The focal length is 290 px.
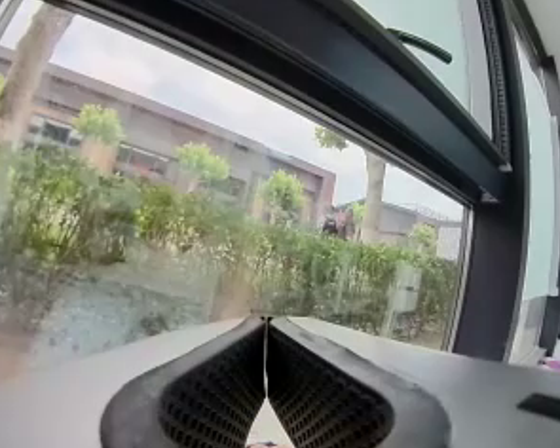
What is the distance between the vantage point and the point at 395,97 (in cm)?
31.2

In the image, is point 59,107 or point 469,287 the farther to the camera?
point 469,287

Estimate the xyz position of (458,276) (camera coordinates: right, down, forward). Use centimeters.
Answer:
(41.2, 13.2, 62.1)

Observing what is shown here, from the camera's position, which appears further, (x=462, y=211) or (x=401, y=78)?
(x=462, y=211)

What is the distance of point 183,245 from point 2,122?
222mm

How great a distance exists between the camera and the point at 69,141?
23.0 cm

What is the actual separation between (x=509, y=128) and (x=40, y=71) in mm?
848

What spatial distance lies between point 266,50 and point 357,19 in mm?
109

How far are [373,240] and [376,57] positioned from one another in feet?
0.916

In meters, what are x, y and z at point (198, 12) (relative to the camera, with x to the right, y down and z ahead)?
(-0.072, -0.186, 0.204)

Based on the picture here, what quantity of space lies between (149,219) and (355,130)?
28.0 cm

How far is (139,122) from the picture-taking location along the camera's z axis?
26.2cm

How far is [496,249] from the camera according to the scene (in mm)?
567

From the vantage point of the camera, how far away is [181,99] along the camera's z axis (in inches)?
10.94

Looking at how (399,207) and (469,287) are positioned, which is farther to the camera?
(469,287)

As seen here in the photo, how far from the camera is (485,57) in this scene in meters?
0.572

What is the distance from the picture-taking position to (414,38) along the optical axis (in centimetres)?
36.4

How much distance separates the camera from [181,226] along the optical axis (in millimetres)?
307

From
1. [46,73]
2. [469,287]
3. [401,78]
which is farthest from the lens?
[469,287]

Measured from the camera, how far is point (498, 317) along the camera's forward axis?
54.4cm

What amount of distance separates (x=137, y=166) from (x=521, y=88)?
835mm

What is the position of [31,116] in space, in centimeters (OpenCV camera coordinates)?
(-23.4, -9.2, 20.2)

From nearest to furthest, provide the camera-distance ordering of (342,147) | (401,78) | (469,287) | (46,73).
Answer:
1. (46,73)
2. (401,78)
3. (342,147)
4. (469,287)
